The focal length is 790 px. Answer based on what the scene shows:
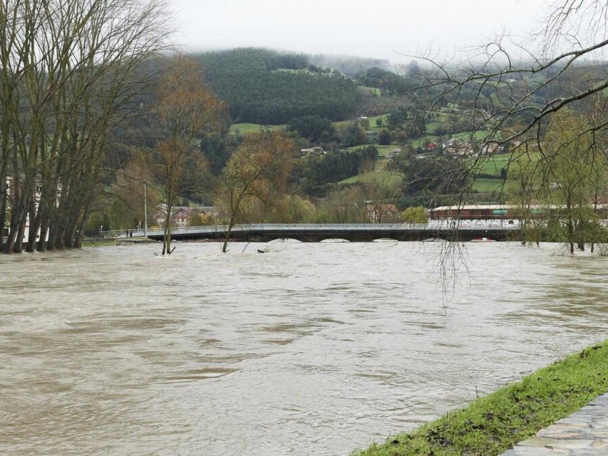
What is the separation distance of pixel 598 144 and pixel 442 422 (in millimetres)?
6092

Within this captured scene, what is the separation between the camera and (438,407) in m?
9.11

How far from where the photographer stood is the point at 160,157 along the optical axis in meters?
53.6

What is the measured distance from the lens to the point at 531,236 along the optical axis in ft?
162

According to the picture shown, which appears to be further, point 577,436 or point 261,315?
point 261,315

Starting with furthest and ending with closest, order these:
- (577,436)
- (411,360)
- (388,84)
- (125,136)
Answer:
1. (125,136)
2. (411,360)
3. (388,84)
4. (577,436)

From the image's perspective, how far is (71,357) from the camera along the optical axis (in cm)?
1227

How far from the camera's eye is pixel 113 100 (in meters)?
46.9

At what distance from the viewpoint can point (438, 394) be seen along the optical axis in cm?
978

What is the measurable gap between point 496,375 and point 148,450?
537cm

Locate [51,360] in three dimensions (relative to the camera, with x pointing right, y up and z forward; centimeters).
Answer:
(-392, -205, 1201)

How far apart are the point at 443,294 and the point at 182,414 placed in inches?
580

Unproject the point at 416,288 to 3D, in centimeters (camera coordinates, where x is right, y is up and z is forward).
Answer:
(357, -191, 2513)

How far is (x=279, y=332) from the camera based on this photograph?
15.4m

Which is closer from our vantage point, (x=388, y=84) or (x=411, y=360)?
(x=388, y=84)

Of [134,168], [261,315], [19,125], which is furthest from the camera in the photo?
[134,168]

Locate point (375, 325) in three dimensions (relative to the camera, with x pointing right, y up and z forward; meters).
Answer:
(1.48, -2.02, 16.27)

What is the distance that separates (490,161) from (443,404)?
2908 mm

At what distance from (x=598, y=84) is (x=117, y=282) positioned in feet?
64.3

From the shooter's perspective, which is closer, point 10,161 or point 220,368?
point 220,368

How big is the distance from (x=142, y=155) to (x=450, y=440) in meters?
40.6

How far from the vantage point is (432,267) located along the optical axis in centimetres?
3607

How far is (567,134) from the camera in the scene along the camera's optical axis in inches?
1242
